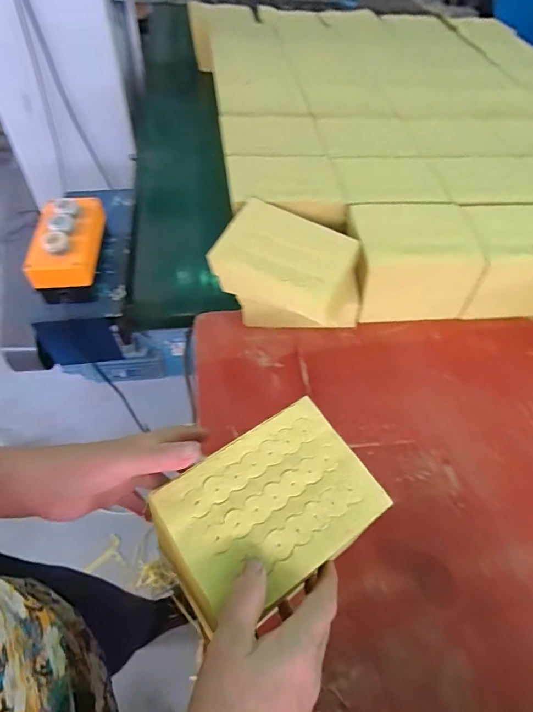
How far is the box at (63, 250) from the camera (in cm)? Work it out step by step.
Endpoints: (63, 198), (63, 289)
Real span ≈ 12.4 cm
Span in the image = 289 − 198 = 91 px
Focal length ≈ 410 px
Depth = focal length × real span ÷ span in the image = 410 × 12.4 ÷ 91 = 55.9 cm
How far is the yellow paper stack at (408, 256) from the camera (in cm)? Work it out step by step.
Endpoints: (360, 263), (485, 263)
Real span ≈ 18.4 cm
Span in the image = 485 − 360 = 125 px
Depth = focal length × real span ÷ span in the image = 410 × 18.4 ÷ 125 = 60.4 cm
